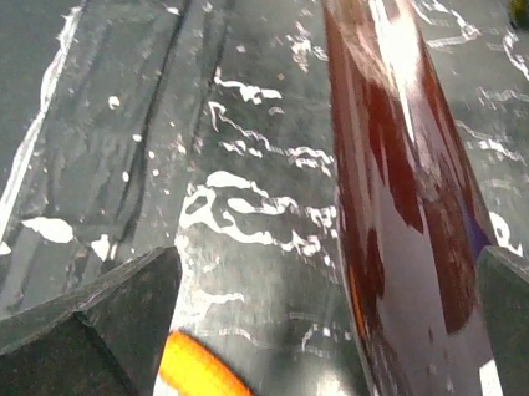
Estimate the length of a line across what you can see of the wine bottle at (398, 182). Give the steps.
Actual size ≈ 5.1 cm
Edge pixels: (338, 188), (473, 175)
Apparent size = sqrt((473 - 338)^2 + (188 - 175)^2) = 136 px
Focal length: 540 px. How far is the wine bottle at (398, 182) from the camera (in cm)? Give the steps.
Depth = focal length * actual size / apparent size = 540 * 5.1 / 136 = 20.2 cm
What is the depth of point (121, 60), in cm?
36.5
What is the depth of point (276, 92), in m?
0.371
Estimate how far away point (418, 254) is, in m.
0.198
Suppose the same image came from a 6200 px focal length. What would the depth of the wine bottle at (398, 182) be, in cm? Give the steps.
Depth = focal length * actual size / apparent size = 6200 * 5.1 / 136 = 232.5 cm
